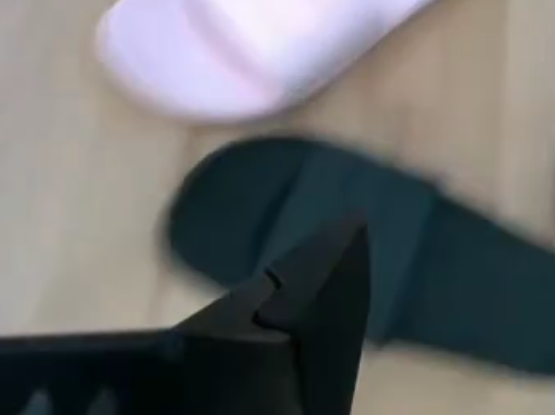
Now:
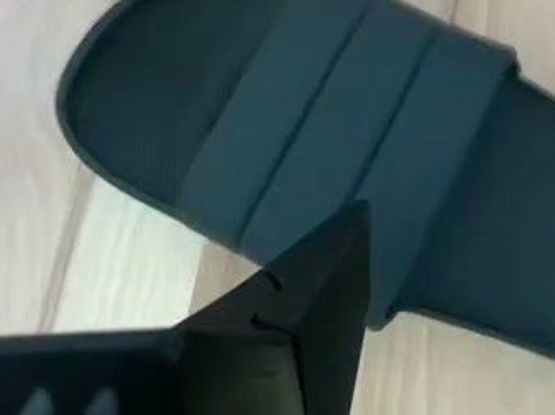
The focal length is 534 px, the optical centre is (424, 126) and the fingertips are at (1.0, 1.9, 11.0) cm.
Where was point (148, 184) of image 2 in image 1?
[227, 282]
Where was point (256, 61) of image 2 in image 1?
[287, 200]
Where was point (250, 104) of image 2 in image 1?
[286, 226]
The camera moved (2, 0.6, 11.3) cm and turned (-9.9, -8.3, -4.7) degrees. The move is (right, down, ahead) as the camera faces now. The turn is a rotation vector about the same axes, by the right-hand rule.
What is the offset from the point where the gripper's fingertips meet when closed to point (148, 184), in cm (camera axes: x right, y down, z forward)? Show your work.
In image 1: (227, 282)
Lens distortion: small
With the camera's turn undone = (227, 282) rotated by (9.9, 8.3, 4.7) degrees = (308, 169)
Parallax in x = 308 - 148 = 160 px
Pixels from centre = 308 - 424 = -116 px
Depth = (focal length × move right - pixels from centre × move ahead) / parallax = (534 × 2 - (-116) × 11.3) / 160 = (1068 - (-1310.8)) / 160 = 2378.8 / 160 = 14.9 cm
Right of the camera = (x - centre x) × depth / focal length = (148 - 424) × 14.9 / 534 = -7.7 cm
Down from the camera = (y - centre y) × depth / focal length = (184 - 126) × 14.9 / 534 = 1.6 cm
From the fingertips = (right, down, depth) - fingertips = (-7.7, 1.6, 14.9) - (1.0, 1.9, 11.0) = (-8.7, -0.3, 3.9) cm
Would closing now pinch that exact spot? no
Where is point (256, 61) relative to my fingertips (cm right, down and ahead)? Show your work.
In image 1: (287, 200)
Lens distortion: small
With the camera's turn undone = (287, 200) rotated by (9.9, 8.3, 4.7) degrees = (366, 99)
Parallax in x = 366 - 256 = 110 px
Pixels from centre = 366 - 424 = -58 px
Depth = (focal length × move right - pixels from centre × move ahead) / parallax = (534 × 2 - (-58) × 11.3) / 110 = (1068 - (-655.4)) / 110 = 1723.4 / 110 = 15.7 cm
Right of the camera = (x - centre x) × depth / focal length = (256 - 424) × 15.7 / 534 = -4.9 cm
Down from the camera = (y - centre y) × depth / focal length = (61 - 126) × 15.7 / 534 = -1.9 cm
From the fingertips = (right, down, depth) - fingertips = (-4.9, -1.9, 15.7) - (1.0, 1.9, 11.0) = (-5.9, -3.8, 4.7) cm
Would closing now pinch that exact spot? no
